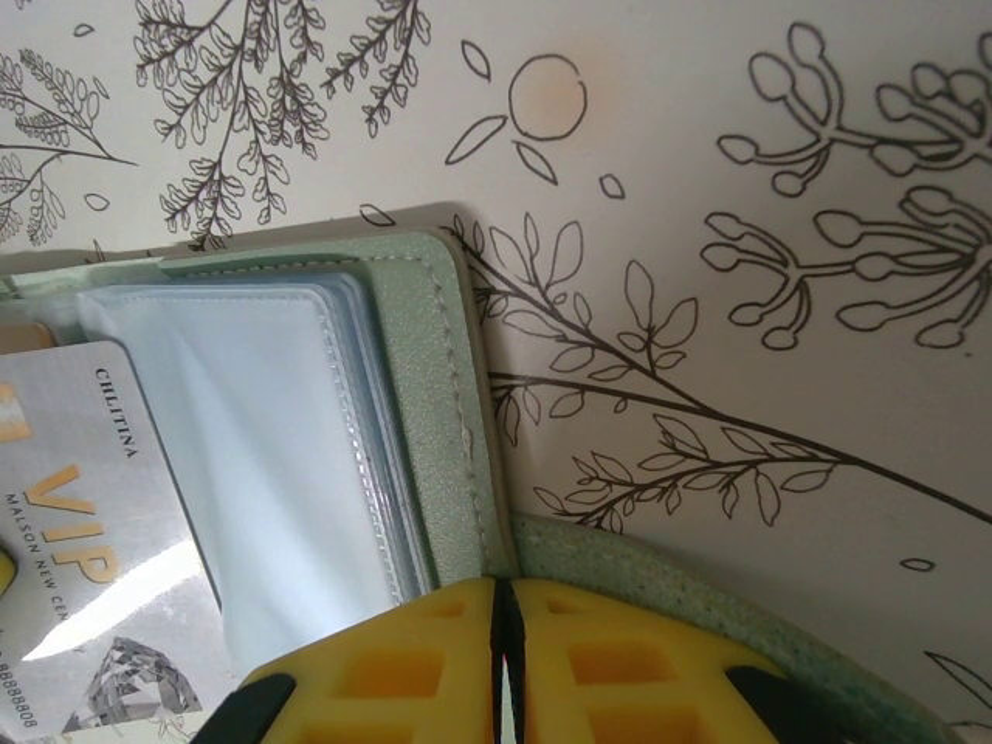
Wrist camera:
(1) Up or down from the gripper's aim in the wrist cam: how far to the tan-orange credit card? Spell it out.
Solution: up: three centimetres
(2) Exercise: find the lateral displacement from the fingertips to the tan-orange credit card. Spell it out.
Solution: left: nine centimetres
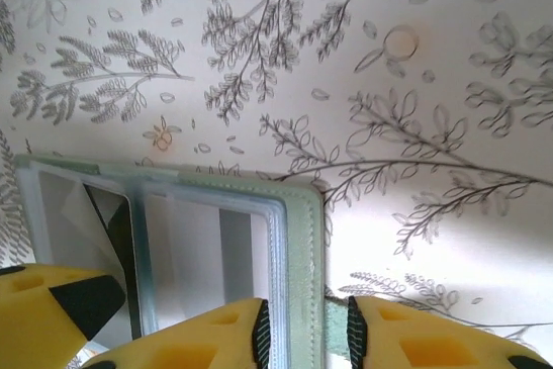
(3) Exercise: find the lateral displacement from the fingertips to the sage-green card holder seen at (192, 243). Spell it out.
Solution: left: four centimetres
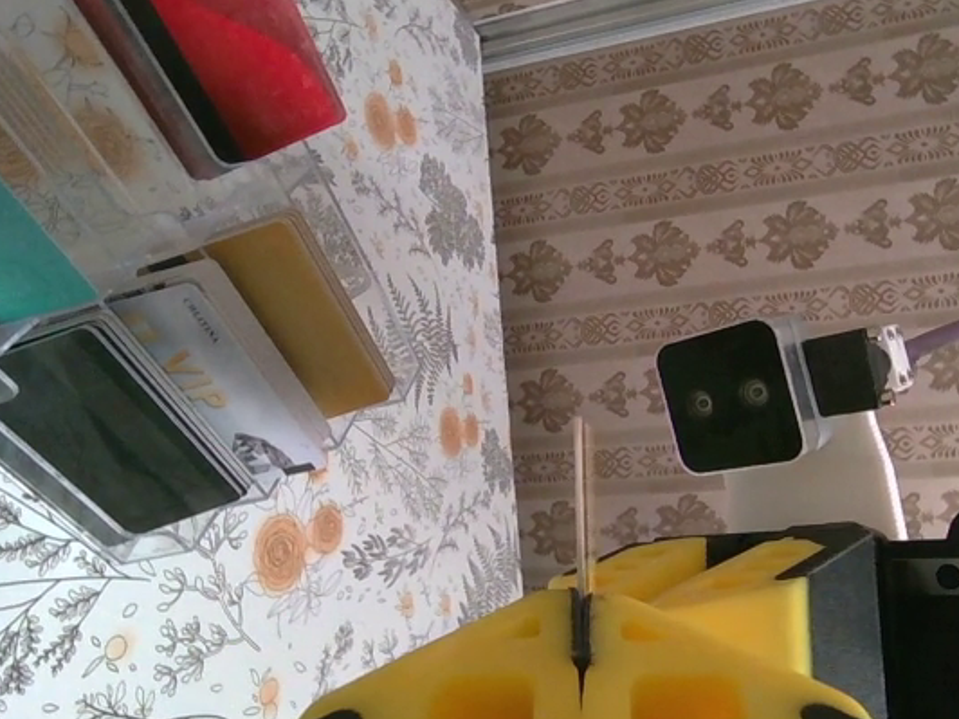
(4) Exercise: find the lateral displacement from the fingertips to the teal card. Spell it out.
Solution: left: sixteen centimetres
